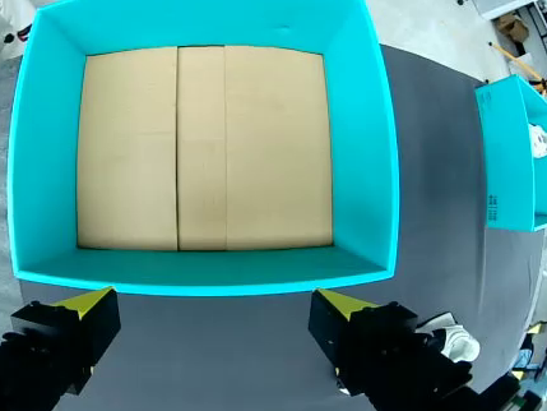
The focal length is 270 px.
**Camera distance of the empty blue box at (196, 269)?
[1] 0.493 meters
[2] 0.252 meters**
2

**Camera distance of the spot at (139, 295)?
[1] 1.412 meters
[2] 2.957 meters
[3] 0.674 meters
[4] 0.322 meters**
4

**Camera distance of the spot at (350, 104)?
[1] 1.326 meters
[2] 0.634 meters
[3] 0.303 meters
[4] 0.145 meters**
3

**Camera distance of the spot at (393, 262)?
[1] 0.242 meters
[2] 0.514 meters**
1

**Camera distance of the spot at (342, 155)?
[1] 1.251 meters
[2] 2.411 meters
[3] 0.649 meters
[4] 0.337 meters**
4

